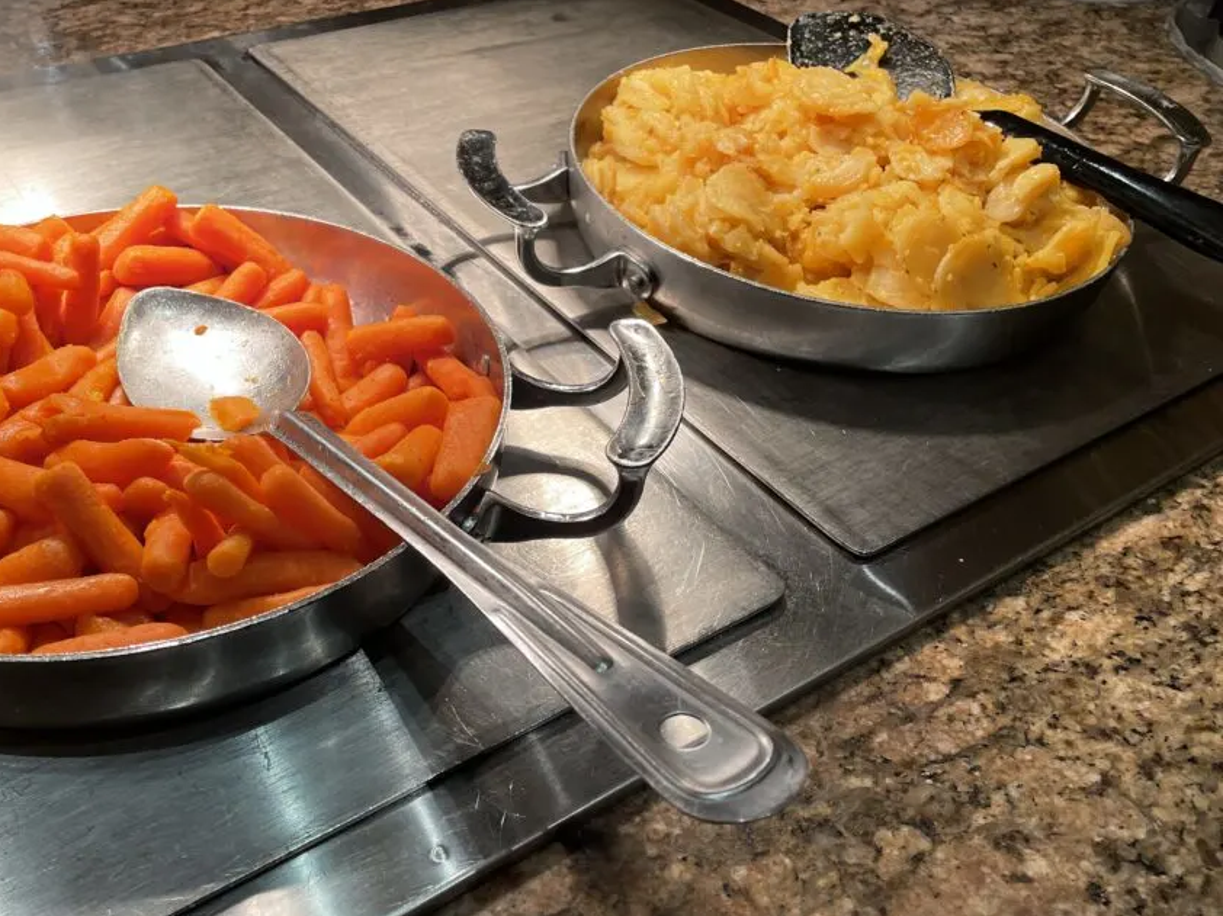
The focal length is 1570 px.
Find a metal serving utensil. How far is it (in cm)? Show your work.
Position in the image: (523, 608)
Edge pixels: (135, 299), (785, 806)
Apparent size = √((785 - 135)² + (806 - 299)²) = 824 px
Real size ≈ 29.8 cm
Distance from the camera = focal length · real size / apparent size = 1570 · 29.8 / 824 = 56.8 cm
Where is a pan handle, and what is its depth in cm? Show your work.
Position in the image: (623, 444)
Edge pixels: (523, 539), (668, 346)
Apparent size = √((668 - 523)² + (539 - 346)²) = 241 px
Real size ≈ 10.2 cm
Distance from the camera = focal length · real size / apparent size = 1570 · 10.2 / 241 = 66.4 cm
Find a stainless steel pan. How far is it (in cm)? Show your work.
Position in the image: (767, 304)
Edge pixels: (469, 186), (1106, 280)
Apparent size = √((1106 - 469)² + (280 - 186)²) = 644 px
Real size ≈ 34.0 cm
Distance from the camera = focal length · real size / apparent size = 1570 · 34.0 / 644 = 82.9 cm
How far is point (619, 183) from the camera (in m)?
0.90
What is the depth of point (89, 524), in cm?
61.8
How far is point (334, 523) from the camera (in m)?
0.64
